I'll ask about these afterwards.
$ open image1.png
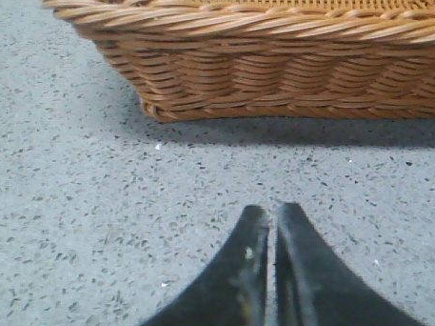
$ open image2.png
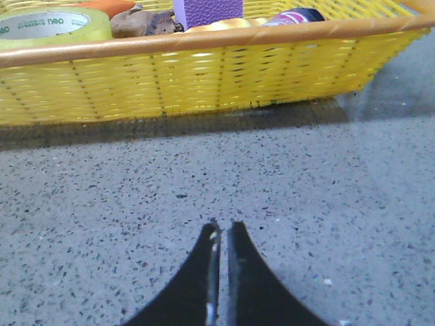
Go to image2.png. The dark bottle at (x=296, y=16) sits 0.212 metres from the gripper's fingertips.
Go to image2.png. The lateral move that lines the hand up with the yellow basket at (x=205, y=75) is 0.009 metres to the left.
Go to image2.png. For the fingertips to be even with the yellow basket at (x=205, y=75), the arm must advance 0.117 metres.
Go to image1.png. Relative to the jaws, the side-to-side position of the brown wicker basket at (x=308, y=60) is 0.017 metres to the right.
